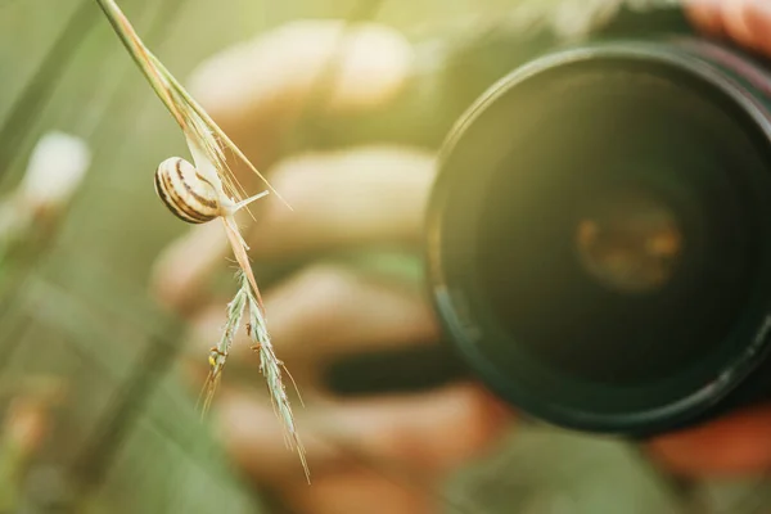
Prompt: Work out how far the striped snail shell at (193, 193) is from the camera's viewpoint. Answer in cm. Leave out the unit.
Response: 23.6

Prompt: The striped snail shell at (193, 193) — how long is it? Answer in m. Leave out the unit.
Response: 0.015

